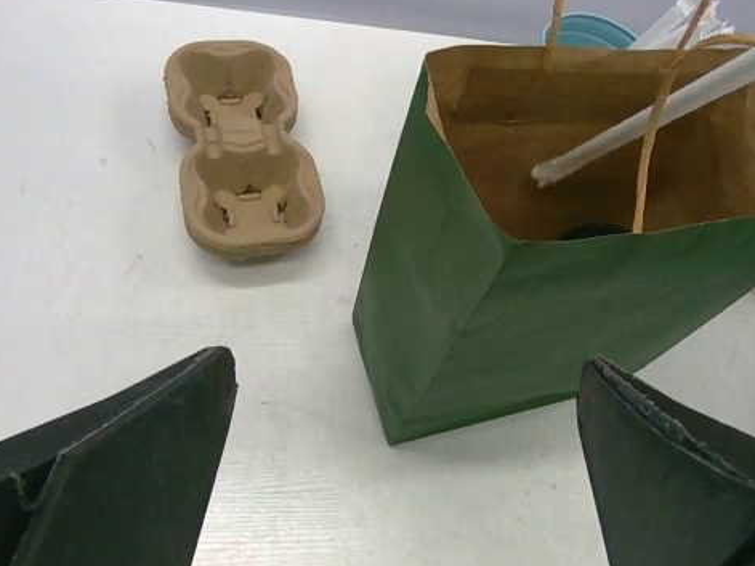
* **side offset from the fingertips to the pale moulded holder at <247, 178>:** left: 14.8 centimetres
* **the pale moulded holder at <247, 178> along-axis distance ahead of gripper:** 32.3 centimetres
* **the green bag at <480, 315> left-right relation to gripper:** right
* **axial distance tip to the green bag:** 9.9 centimetres
